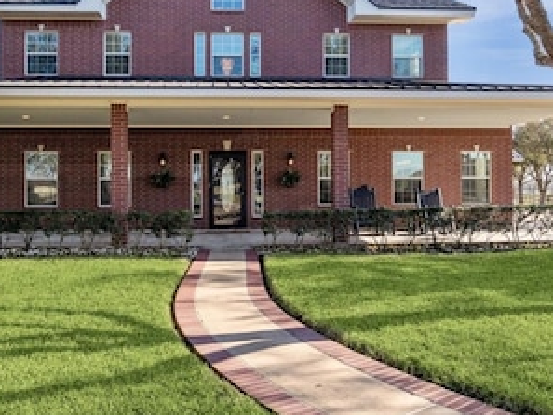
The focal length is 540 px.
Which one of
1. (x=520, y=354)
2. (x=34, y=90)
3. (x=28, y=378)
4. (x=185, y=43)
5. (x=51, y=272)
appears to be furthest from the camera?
(x=185, y=43)

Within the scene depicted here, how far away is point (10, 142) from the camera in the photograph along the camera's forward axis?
631 inches

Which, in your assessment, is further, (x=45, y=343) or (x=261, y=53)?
(x=261, y=53)

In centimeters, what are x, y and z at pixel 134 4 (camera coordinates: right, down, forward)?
(-440, -629, 1610)

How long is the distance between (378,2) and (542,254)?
388 inches

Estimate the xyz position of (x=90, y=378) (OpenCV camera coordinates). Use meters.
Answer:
(-1.59, 1.44, 4.54)

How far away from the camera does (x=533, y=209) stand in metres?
13.3

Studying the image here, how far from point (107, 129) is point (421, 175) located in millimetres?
10317

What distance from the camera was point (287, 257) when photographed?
1104cm

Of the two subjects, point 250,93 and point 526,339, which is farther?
point 250,93

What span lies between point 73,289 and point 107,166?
30.9 feet

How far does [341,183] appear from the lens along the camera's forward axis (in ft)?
42.1

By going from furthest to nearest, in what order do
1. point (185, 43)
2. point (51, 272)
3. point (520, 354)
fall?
point (185, 43)
point (51, 272)
point (520, 354)

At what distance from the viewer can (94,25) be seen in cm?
1606

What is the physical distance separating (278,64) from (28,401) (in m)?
14.0

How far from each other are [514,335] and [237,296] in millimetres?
3645

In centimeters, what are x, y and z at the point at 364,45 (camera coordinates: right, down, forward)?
(274, -521, 1720)

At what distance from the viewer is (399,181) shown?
18098 millimetres

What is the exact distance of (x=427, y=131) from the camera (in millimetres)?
18081

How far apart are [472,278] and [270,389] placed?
18.4 ft

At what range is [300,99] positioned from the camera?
484 inches

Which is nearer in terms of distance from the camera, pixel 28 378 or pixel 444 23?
pixel 28 378

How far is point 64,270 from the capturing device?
9.31 metres
